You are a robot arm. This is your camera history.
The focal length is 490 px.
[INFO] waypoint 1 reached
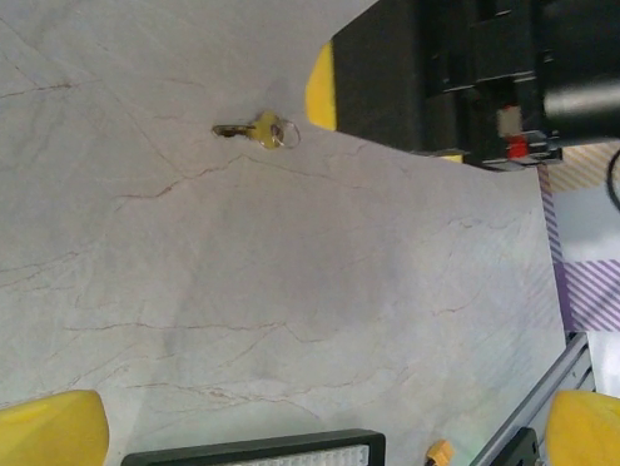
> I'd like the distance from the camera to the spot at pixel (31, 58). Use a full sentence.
The spot at pixel (31, 58) appears at a camera distance of 17.6cm.
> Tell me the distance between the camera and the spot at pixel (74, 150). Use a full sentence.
Relative to the camera, the spot at pixel (74, 150) sits at a depth of 18.4cm.
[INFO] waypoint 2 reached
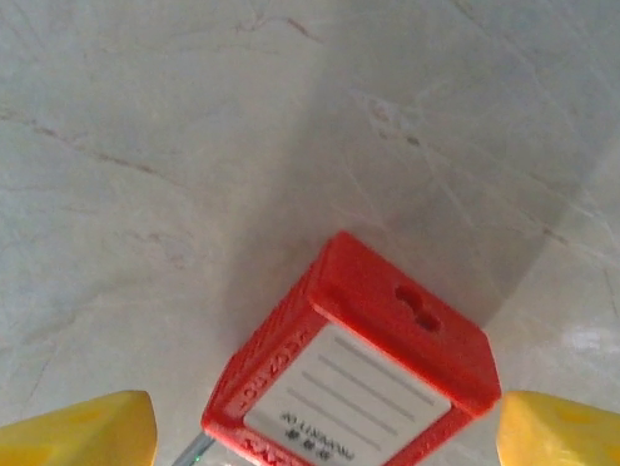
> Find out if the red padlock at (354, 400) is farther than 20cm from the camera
No
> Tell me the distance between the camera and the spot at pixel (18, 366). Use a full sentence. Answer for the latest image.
The camera sees the spot at pixel (18, 366) at a depth of 12.9cm.
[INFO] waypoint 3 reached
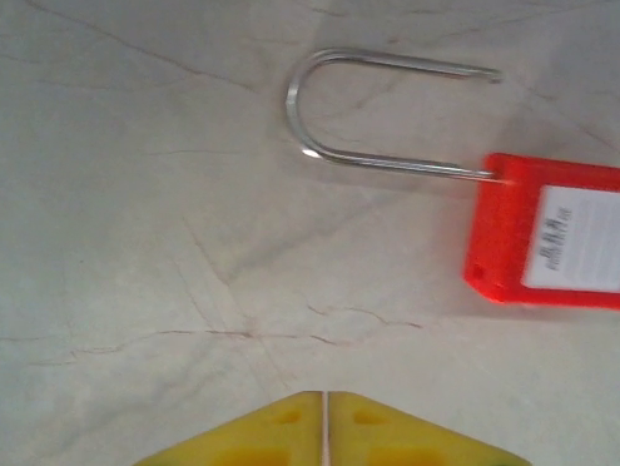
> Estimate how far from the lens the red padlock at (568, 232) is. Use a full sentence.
The range from the camera to the red padlock at (568, 232) is 12.5cm.
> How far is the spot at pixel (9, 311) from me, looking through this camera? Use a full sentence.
The spot at pixel (9, 311) has a depth from the camera of 12.9cm.
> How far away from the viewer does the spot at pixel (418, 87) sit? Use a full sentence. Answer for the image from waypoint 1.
Measured from the camera, the spot at pixel (418, 87) is 17.0cm away.
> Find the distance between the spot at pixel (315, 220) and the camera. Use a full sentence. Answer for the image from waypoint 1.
In camera coordinates, the spot at pixel (315, 220) has a depth of 27.2cm.
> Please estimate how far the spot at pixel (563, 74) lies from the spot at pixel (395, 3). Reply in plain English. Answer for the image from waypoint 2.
Straight-line distance, the spot at pixel (563, 74) to the spot at pixel (395, 3): 3.0cm.
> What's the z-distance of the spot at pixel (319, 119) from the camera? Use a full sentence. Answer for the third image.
The estimated depth of the spot at pixel (319, 119) from the camera is 12.9cm.
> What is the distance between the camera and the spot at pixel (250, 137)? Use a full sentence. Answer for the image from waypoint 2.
The estimated depth of the spot at pixel (250, 137) from the camera is 9.3cm.
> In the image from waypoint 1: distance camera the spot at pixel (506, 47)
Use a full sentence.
The camera sees the spot at pixel (506, 47) at a depth of 14.9cm.
